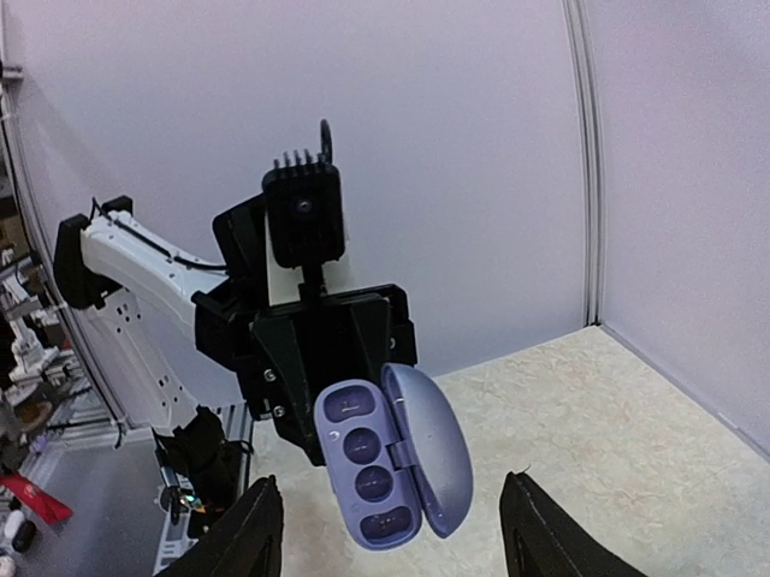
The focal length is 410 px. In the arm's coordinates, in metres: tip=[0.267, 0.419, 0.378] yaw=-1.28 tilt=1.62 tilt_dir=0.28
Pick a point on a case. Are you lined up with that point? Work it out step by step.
Case: at (367, 463)
Spot straight below the gripper: below the image
Gap right in the image ~ -0.010 m
Gap up in the image ~ 0.031 m
Image right, in the arm's axes = (cos(yaw), sin(yaw)) = (cos(-1.28), sin(-1.28)) = (0.287, -0.958)
Image up, in the arm's axes = (-sin(yaw), cos(yaw)) = (0.958, 0.287)
Move = gap right * image right + gap up * image up = -0.010 * (0.287, -0.958) + 0.031 * (0.958, 0.287) = (0.027, 0.018) m
Target = tip + move = (0.267, 0.419) + (0.027, 0.018) = (0.294, 0.437) m
Length of the move = sqrt(0.027**2 + 0.018**2) = 0.032 m
Lined up (within 0.02 m)? 0.032 >= 0.02, so no
